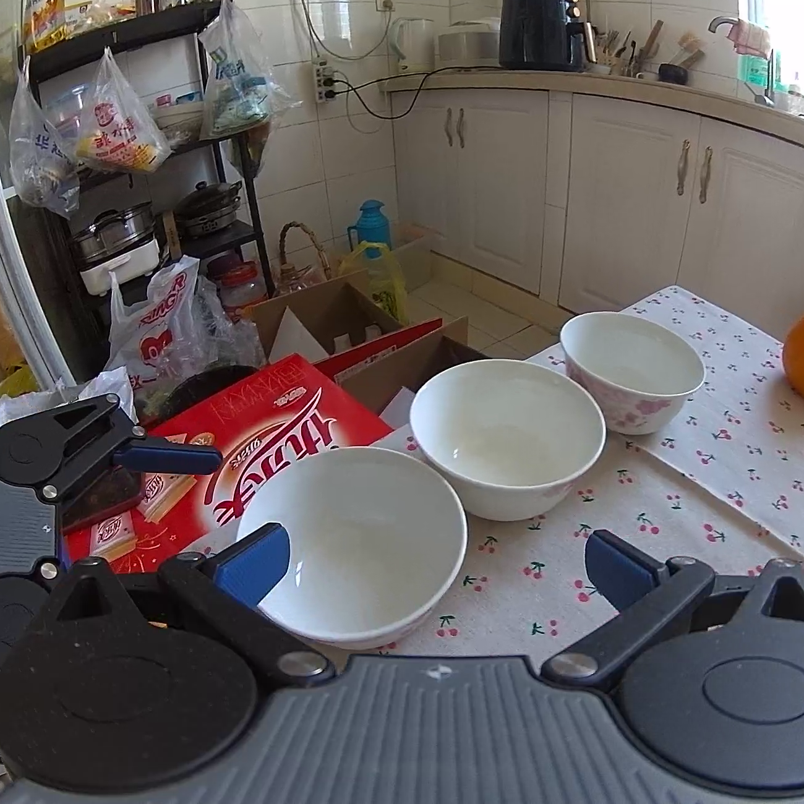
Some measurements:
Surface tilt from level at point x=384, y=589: 22°
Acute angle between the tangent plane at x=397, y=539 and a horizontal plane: 48°
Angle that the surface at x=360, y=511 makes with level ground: 54°
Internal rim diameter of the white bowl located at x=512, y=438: 0.10 m
